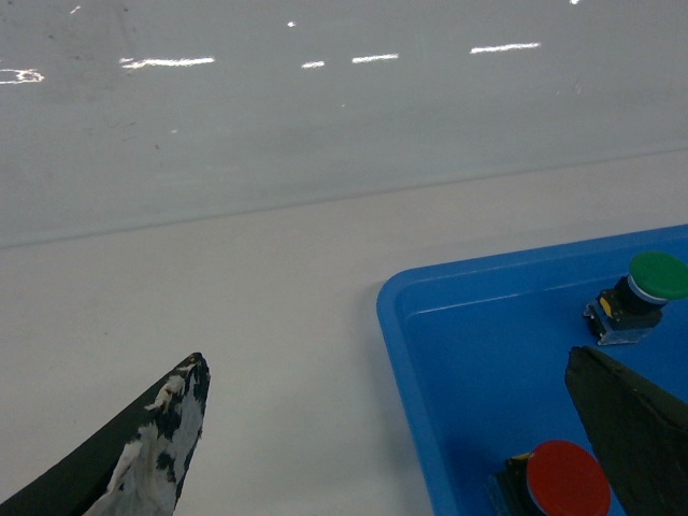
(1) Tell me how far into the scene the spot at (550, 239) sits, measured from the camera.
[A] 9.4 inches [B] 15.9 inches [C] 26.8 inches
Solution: B
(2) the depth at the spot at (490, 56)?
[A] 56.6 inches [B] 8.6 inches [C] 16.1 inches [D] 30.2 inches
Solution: C
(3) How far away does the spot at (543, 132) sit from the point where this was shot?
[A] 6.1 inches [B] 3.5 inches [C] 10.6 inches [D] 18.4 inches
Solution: D
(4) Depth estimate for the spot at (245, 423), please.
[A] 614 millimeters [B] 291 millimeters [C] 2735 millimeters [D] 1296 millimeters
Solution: B
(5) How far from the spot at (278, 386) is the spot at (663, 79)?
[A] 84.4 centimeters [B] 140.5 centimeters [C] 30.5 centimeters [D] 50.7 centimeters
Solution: D
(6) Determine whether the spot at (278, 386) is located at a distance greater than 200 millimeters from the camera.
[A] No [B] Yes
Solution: B
